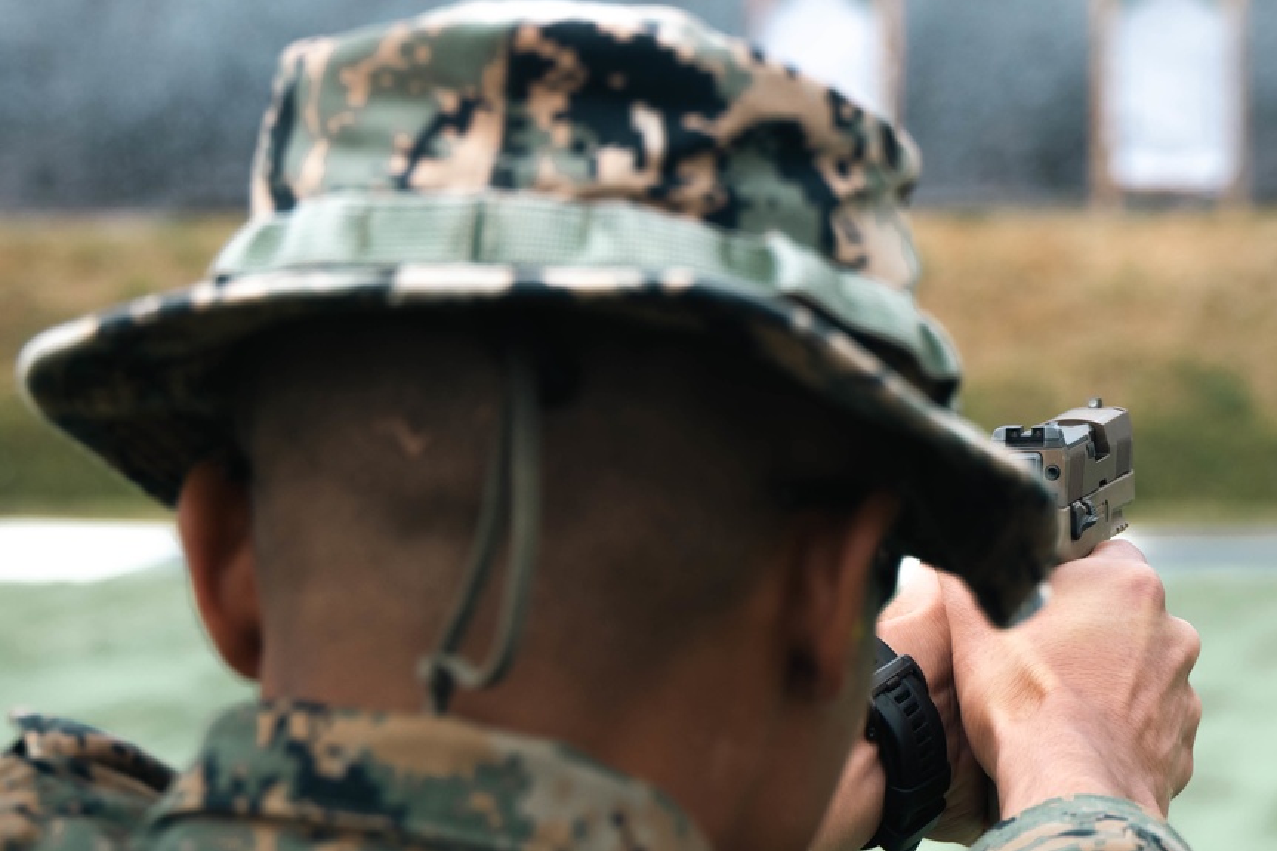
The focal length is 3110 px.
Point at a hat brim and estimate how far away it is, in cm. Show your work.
Position in the image: (204, 323)
Opposite edges: (27, 345), (1040, 486)
Apparent span = √((1040 - 27)² + (486 - 345)²) = 1023 px
Physical span ≈ 29.6 cm
Distance from the camera = focal length · physical span / apparent span = 3110 · 29.6 / 1023 = 90.0 cm
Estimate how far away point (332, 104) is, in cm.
88.7
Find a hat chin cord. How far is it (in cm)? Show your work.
Position in the image: (496, 537)
Opposite edges: (443, 715), (529, 354)
Apparent span = √((529 - 443)² + (715 - 354)²) = 371 px
Physical span ≈ 9.9 cm
Distance from the camera = focal length · physical span / apparent span = 3110 · 9.9 / 371 = 83.0 cm
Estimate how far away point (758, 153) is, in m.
0.88
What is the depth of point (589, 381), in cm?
85.1
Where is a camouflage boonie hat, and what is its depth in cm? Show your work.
Position in the image: (568, 221)
Opposite edges: (36, 339), (909, 280)
Apparent span = √((909 - 36)² + (339 - 280)²) = 875 px
Physical span ≈ 24.6 cm
Distance from the camera = focal length · physical span / apparent span = 3110 · 24.6 / 875 = 87.4 cm
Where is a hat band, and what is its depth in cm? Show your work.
Position in the image: (579, 246)
Opposite edges: (253, 222), (940, 329)
Apparent span = √((940 - 253)² + (329 - 222)²) = 695 px
Physical span ≈ 19.2 cm
Distance from the camera = focal length · physical span / apparent span = 3110 · 19.2 / 695 = 85.9 cm
